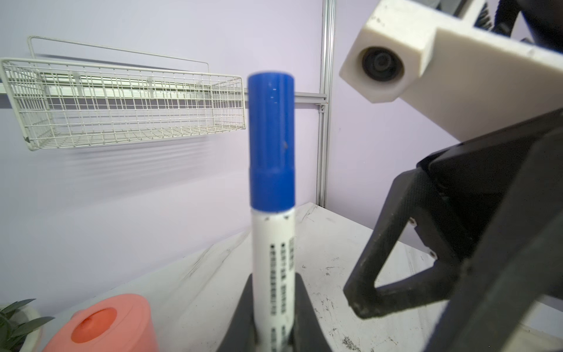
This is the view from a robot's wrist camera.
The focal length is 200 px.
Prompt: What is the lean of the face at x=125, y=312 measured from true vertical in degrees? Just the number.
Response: 88

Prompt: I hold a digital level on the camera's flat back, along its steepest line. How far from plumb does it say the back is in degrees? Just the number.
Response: 18

